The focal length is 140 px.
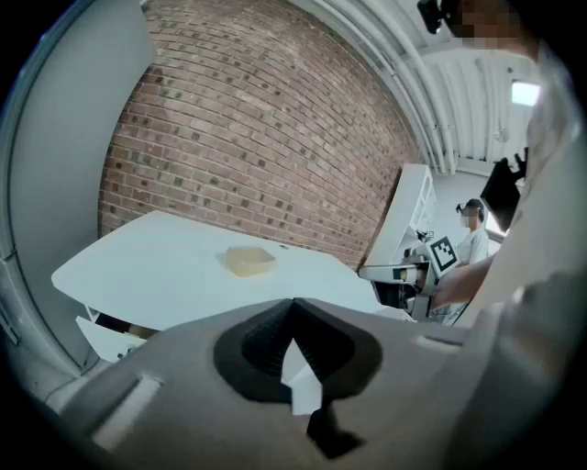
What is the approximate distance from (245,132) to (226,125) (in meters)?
0.10

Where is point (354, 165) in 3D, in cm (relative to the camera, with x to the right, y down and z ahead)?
(48.4, -53.9, 97.9)

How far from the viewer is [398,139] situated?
1148mm

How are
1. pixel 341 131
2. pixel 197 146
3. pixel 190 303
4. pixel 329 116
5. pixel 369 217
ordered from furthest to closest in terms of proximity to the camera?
pixel 369 217 > pixel 341 131 > pixel 329 116 > pixel 197 146 > pixel 190 303

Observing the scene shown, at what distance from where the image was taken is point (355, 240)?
1283mm

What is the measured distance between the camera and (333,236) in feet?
3.67

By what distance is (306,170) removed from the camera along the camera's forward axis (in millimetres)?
820

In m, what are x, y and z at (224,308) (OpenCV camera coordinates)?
(-0.148, 0.162, 0.258)

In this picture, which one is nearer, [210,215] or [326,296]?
[326,296]

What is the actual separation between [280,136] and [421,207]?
150.2 cm

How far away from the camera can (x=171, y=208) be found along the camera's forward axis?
0.56m

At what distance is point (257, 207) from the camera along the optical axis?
76.7cm

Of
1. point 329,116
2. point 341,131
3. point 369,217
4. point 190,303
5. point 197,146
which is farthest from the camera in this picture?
point 369,217

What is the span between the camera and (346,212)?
1.10m

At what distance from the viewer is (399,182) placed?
126.7cm

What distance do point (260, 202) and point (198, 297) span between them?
0.60m

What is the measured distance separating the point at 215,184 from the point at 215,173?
5.1cm

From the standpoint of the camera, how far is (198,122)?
1.571ft

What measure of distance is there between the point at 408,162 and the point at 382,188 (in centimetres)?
75.5

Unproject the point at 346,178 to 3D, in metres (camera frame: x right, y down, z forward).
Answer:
(0.406, -0.424, 0.984)

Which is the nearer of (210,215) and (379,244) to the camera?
(210,215)

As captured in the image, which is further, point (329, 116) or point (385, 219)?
point (385, 219)

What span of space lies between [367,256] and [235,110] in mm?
1761
